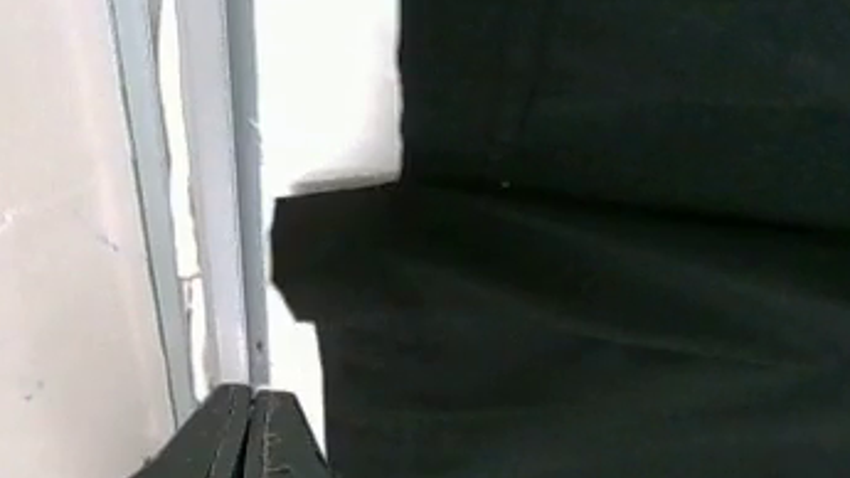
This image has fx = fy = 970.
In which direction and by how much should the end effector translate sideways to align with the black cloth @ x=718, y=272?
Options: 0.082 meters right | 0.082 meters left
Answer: 0.082 meters right
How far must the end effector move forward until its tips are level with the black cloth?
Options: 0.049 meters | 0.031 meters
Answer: 0.031 meters
